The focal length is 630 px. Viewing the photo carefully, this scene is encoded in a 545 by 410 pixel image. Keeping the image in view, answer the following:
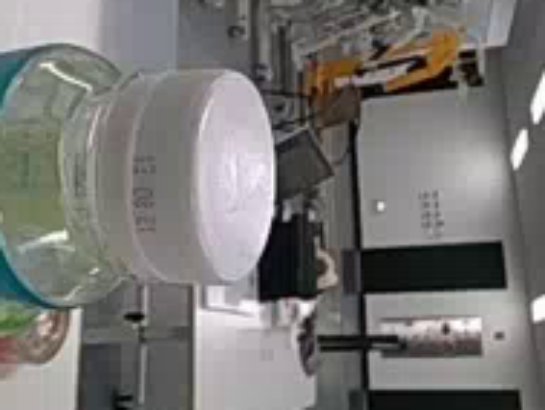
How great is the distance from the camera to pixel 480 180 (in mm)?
7222

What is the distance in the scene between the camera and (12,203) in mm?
107

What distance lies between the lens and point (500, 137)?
23.832 feet

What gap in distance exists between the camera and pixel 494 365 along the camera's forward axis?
7.058 metres

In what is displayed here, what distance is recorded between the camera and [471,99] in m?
7.324

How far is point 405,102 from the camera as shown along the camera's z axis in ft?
24.203

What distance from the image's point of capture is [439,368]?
23.489 feet

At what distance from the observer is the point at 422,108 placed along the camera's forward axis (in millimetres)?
7373
